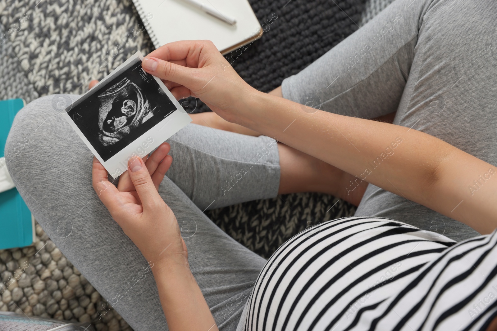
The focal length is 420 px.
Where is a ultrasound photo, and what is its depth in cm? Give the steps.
Position in the image: (125, 115)
Edges: (81, 137), (169, 93)
Size in the image = √((169 − 81)² + (137 − 93)²) = 98 px
Real size ≈ 11.2 cm
Depth = focal length × real size ÷ size in the image = 420 × 11.2 ÷ 98 = 48.0 cm
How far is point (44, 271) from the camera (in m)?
0.637
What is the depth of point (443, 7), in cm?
48.6
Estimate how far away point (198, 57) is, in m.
0.482
